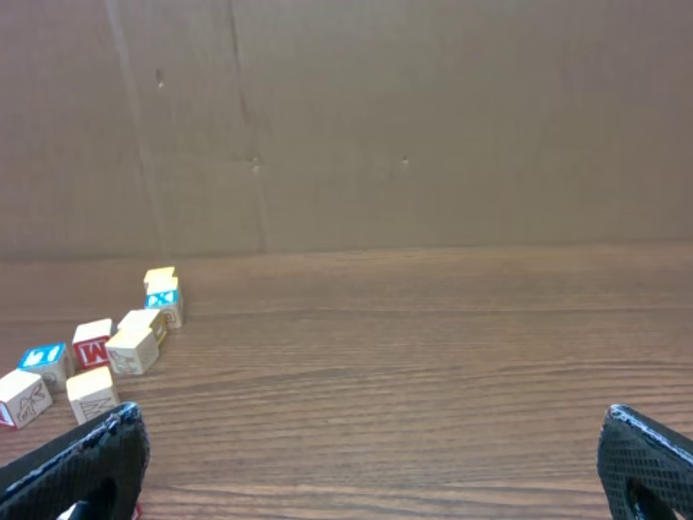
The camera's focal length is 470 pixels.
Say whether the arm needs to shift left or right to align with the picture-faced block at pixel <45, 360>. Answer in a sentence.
For alignment with the picture-faced block at pixel <45, 360>, the direction of travel is left.
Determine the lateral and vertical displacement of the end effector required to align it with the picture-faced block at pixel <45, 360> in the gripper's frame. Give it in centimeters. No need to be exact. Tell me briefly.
You'd move 27 cm to the left and 17 cm down.
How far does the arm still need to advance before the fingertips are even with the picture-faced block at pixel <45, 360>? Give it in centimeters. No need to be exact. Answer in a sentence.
Moving straight along its axis, the tool tip reaches the level of the picture-faced block at pixel <45, 360> after 24 cm.
